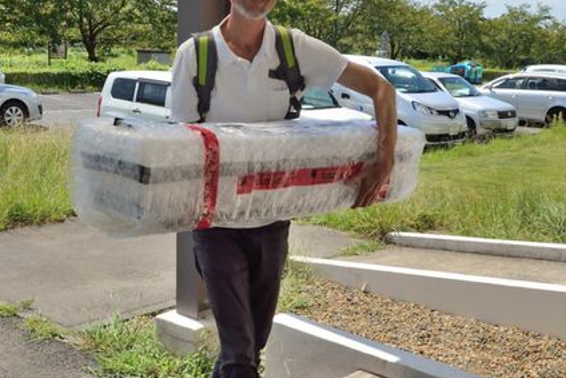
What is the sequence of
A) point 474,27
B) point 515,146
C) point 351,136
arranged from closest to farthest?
point 351,136, point 515,146, point 474,27

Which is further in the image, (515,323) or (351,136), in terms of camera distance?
(515,323)

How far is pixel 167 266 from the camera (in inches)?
282

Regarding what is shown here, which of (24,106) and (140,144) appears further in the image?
(24,106)

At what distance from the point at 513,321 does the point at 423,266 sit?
1536 mm

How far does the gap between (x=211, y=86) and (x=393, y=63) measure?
608 inches

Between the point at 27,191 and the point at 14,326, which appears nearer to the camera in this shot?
the point at 14,326

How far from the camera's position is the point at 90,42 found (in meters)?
39.0

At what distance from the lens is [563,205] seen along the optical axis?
8096mm

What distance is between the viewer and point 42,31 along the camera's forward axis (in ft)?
113

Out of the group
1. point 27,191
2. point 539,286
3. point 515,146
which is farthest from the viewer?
point 515,146

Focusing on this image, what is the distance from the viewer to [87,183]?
256 cm

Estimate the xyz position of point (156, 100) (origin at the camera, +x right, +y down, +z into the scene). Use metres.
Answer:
(-2.06, -1.43, 12.57)

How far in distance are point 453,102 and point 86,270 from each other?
11407 millimetres

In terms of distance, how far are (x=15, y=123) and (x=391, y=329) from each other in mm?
10181

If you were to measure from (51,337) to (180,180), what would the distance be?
3357 millimetres

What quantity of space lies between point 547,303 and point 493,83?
18.4 metres

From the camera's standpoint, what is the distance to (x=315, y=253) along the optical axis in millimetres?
7714

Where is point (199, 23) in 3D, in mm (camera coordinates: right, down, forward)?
(-453, -896, 4207)

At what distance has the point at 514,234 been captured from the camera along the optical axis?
25.0 ft

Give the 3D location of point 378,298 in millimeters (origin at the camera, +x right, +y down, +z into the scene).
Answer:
(748, 859, 6034)

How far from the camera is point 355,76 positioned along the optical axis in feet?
9.10

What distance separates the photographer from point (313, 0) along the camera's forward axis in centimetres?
3587
